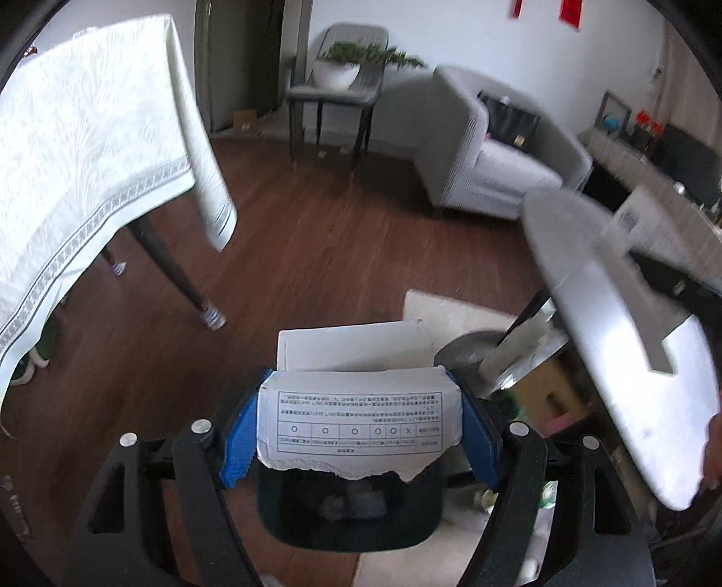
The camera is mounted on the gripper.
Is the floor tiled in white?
No, the floor is reddish-brown wood.
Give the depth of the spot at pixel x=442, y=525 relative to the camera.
The spot at pixel x=442, y=525 is at a depth of 0.428 meters.
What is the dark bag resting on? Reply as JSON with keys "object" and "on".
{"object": "dark bag", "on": "grey armchair"}
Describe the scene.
A gripper with blue pads holds a torn piece of white printed card above a dark bin in a room with a reddish-brown wood floor. A table with a pale patterned cloth stands on the left, and a round-edged table is on the right. Seating and a green plant are near the back wall.
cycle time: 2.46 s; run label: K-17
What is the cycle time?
2.46 s
